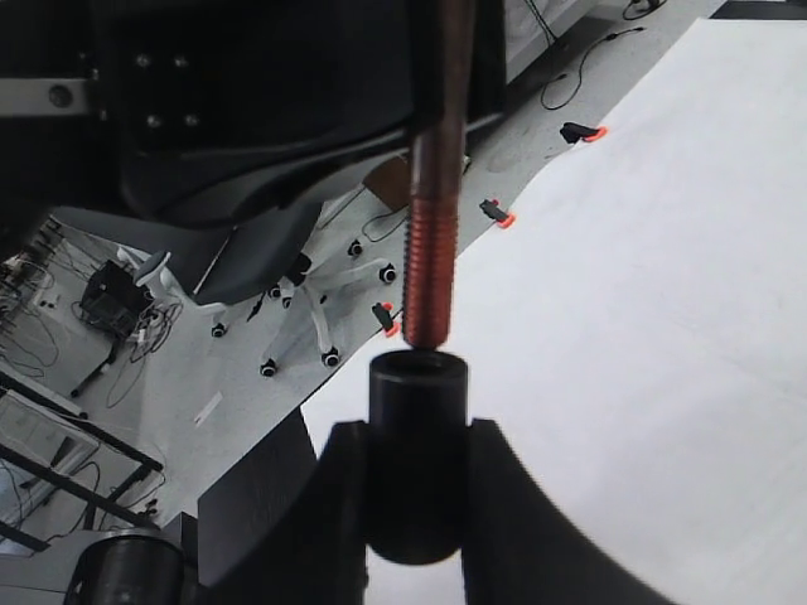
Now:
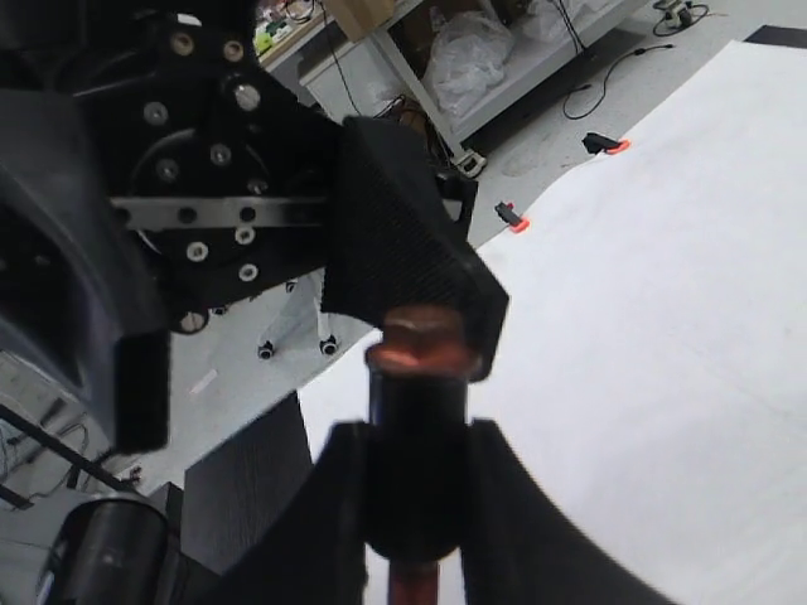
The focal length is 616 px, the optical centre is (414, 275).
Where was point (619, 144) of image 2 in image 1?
[597, 131]
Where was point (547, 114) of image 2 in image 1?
[526, 107]
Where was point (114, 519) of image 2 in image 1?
[128, 556]
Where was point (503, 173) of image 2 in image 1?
[488, 169]
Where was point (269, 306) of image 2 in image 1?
[268, 325]
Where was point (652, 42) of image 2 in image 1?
[623, 26]
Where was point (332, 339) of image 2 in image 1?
[333, 351]
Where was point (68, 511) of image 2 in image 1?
[81, 551]
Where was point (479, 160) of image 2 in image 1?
[464, 159]
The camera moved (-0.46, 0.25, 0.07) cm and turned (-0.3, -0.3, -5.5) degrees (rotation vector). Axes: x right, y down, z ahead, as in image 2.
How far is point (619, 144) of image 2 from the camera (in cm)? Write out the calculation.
In image 1: (597, 131)
Lens distortion: small
Without the rotation = (597, 131) rotated by (0.3, 0.3, 5.5) degrees = (614, 146)
Shift in x = 614 - 619 = -5 px, too small to triangulate
Estimated depth ~ 63.3 cm
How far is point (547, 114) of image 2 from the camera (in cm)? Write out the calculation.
In image 1: (526, 107)
Lens distortion: small
Without the rotation = (526, 107) rotated by (0.3, 0.3, 5.5) degrees = (545, 115)
Shift in x = 545 - 547 = -2 px, too small to triangulate
Estimated depth ~ 208.5 cm
